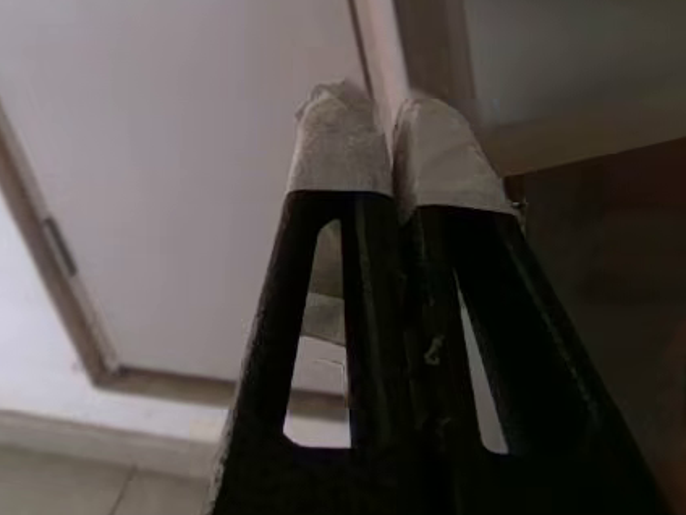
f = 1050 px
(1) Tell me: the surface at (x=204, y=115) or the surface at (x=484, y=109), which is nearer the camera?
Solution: In this photo, of the surface at (x=204, y=115) and the surface at (x=484, y=109), the one closer to the camera is the surface at (x=484, y=109).
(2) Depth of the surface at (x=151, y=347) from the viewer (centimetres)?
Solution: The range from the camera to the surface at (x=151, y=347) is 158.1cm.
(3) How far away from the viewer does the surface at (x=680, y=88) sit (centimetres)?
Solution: The surface at (x=680, y=88) is at a depth of 56.1cm.
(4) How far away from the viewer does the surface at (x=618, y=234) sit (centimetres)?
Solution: The surface at (x=618, y=234) sits 89.1cm from the camera.
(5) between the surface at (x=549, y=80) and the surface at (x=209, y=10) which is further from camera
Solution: Looking at the surface at (x=549, y=80) and the surface at (x=209, y=10), the one further back is the surface at (x=209, y=10).
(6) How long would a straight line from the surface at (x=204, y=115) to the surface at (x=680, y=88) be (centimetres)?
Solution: The Euclidean distance from the surface at (x=204, y=115) to the surface at (x=680, y=88) measures 75.5cm.
